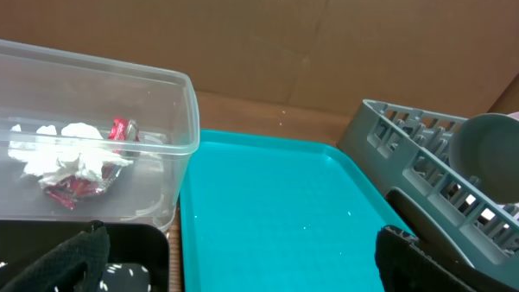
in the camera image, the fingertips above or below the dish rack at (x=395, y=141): below
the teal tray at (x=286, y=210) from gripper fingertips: 27.8 cm
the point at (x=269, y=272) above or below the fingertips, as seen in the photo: below
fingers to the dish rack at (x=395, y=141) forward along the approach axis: 33.3 cm
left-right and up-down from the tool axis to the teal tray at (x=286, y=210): right by 5.6 cm and down by 17.1 cm
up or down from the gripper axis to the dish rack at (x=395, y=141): down
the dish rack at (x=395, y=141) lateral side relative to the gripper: right
